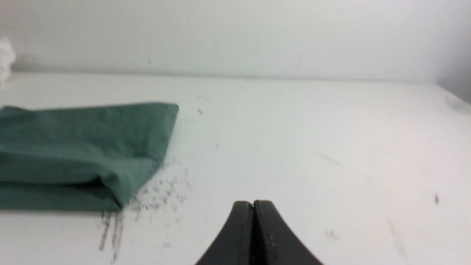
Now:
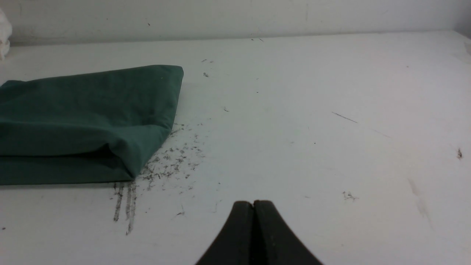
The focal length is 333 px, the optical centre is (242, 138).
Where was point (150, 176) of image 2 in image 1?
[138, 207]
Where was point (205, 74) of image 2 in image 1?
[199, 110]
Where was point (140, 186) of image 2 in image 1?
[127, 216]
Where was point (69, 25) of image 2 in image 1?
[71, 57]
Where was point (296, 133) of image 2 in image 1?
[282, 171]
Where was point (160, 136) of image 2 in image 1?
[151, 169]
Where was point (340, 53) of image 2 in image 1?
[328, 97]
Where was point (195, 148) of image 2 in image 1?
[184, 182]
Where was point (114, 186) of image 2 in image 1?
[102, 215]
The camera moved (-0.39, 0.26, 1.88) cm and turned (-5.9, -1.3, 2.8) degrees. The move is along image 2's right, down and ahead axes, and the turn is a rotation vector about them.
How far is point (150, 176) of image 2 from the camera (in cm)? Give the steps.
Match in image 1: (138, 207)
Lens distortion: small
Without the rotation = (138, 207) rotated by (5.9, 1.3, -2.8) degrees = (150, 176)
Disparity in x = 150 - 150 = 0 px, too small to triangulate
Depth: about 35.2 cm
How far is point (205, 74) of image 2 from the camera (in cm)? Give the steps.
Match in image 1: (199, 110)
Lens distortion: small
Without the rotation = (199, 110) rotated by (5.9, 1.3, -2.8) degrees = (204, 77)
Disparity in y = 77 - 74 = 3 px, too small to triangulate
Depth: about 58.1 cm
